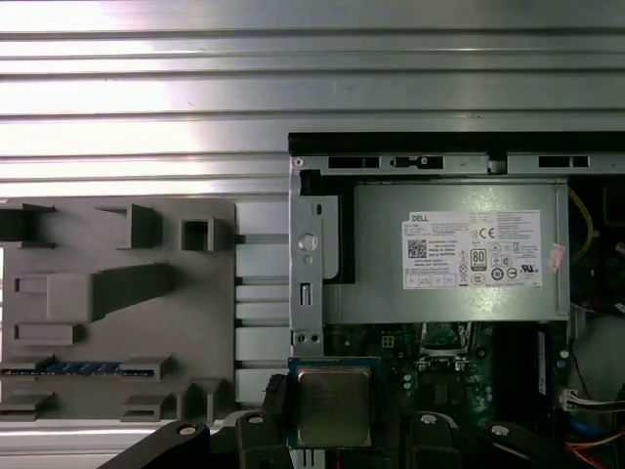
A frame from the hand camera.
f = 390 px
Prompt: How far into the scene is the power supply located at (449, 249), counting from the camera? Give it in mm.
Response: 213 mm

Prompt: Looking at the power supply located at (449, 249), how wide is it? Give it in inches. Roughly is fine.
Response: 3 in

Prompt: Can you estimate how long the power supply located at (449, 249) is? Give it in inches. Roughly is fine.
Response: 4 in

